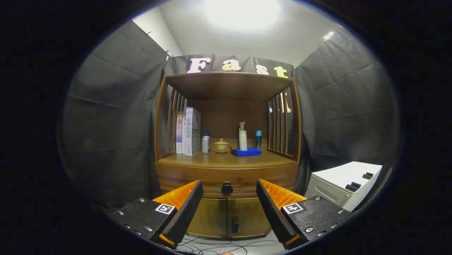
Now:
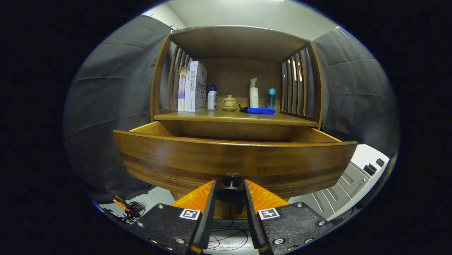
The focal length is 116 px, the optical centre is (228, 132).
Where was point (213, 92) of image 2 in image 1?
[207, 138]
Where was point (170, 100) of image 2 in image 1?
[169, 143]
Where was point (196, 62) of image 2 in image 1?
[191, 109]
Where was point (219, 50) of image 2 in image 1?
[211, 93]
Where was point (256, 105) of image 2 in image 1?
[245, 147]
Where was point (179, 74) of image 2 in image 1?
[176, 118]
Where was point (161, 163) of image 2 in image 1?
hidden
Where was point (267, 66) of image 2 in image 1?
[255, 106]
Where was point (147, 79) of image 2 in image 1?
[145, 113]
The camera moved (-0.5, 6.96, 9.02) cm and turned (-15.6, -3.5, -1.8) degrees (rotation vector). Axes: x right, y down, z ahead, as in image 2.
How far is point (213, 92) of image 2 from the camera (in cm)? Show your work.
Same point in image 1: (207, 138)
Lens distortion: too large to triangulate
Depth: about 49.4 cm
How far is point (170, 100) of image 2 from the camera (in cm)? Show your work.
Same point in image 1: (169, 143)
Lens distortion: too large to triangulate
Depth: about 41.4 cm
